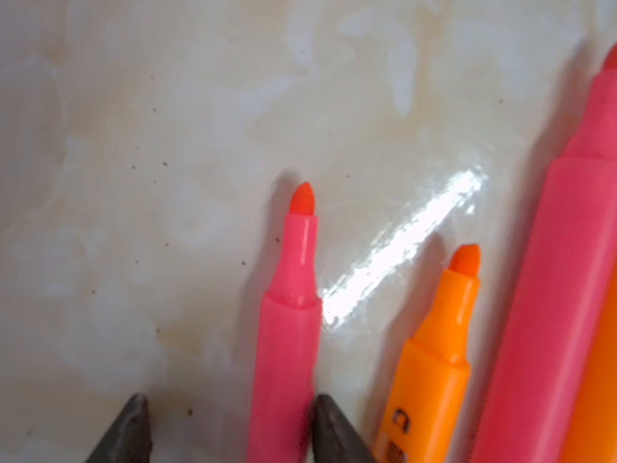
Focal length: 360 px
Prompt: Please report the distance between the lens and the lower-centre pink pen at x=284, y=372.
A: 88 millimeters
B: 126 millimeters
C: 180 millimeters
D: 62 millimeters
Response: A: 88 millimeters

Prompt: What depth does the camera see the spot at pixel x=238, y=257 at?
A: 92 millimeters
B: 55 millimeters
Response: A: 92 millimeters

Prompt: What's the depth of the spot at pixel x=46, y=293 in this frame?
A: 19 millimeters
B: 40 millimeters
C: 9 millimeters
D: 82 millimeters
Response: D: 82 millimeters

